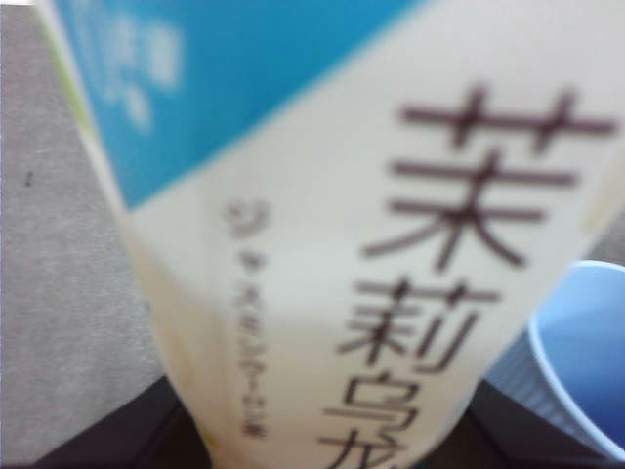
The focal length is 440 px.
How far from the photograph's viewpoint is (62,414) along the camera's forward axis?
22.1 centimetres

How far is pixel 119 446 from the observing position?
0.235 ft

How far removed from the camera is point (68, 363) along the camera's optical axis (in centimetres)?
23.9

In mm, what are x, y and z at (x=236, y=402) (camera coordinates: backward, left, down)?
(-66, 12, 25)

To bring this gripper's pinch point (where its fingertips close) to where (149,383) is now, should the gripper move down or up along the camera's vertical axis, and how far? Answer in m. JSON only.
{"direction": "down", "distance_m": 0.049}

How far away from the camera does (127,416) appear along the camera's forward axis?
0.263 ft

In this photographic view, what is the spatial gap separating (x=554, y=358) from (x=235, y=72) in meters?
0.22

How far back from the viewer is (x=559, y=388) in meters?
0.14

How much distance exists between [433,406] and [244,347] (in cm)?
3.0

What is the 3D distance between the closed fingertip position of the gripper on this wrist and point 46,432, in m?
0.17

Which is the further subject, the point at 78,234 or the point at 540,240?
the point at 78,234

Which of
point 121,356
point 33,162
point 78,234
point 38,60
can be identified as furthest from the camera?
point 38,60

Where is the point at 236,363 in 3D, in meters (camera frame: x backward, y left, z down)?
(-0.061, 0.011, 0.018)

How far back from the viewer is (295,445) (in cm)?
7.0

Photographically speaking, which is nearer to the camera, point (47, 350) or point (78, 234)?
point (47, 350)

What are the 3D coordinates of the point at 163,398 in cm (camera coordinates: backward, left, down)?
(-8.3, 2.9, 3.0)

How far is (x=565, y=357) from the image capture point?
0.675 ft

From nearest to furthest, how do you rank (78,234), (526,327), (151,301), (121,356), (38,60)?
(151,301) → (526,327) → (121,356) → (78,234) → (38,60)

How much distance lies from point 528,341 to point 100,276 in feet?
0.80

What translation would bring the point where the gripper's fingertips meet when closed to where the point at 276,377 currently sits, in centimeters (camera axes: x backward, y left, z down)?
(6.2, 0.7, -1.0)

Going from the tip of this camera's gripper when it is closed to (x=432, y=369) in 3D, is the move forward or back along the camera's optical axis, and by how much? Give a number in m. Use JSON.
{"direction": "back", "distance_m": 0.062}

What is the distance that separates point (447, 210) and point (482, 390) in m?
0.06

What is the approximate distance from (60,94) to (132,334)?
26.2 centimetres

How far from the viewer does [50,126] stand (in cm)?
36.5

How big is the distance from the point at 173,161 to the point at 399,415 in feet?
0.16

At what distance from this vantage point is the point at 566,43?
0.04 meters

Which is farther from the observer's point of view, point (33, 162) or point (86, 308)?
point (33, 162)
